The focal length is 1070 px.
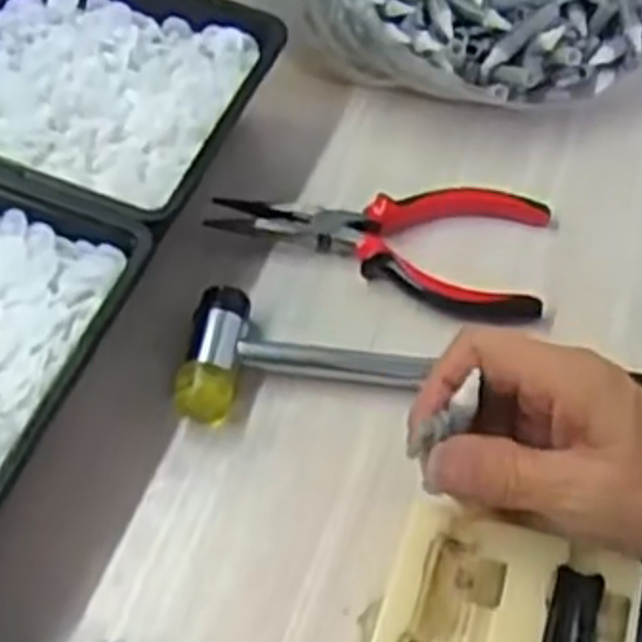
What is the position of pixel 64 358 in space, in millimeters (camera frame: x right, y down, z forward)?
(-100, 13, 434)

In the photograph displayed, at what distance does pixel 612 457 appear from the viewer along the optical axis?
1.222 feet

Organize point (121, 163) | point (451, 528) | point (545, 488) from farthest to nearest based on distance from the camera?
1. point (121, 163)
2. point (451, 528)
3. point (545, 488)

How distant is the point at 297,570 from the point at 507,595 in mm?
85

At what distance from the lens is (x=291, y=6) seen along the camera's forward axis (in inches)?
21.25

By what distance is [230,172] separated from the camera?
1.721ft

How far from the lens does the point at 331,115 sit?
60.0 cm

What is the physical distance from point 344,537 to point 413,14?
0.838 feet

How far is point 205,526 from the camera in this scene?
0.44 meters

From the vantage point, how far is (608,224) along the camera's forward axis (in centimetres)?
51.6

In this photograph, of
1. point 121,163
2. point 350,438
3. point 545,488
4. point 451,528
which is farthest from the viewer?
point 121,163

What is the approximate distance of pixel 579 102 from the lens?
0.54 m

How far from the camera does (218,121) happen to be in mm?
500

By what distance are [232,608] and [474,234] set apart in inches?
8.08

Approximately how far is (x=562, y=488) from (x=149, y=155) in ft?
0.83

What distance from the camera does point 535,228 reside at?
51.4cm

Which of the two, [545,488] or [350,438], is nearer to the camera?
[545,488]

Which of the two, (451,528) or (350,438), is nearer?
(451,528)

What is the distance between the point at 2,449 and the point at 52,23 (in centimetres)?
24.4

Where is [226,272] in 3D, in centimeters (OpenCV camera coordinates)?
(-4.4, -2.4, 51.5)

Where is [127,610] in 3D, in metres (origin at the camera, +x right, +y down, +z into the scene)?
(-0.072, 0.108, 0.425)

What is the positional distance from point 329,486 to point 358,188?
0.15 m
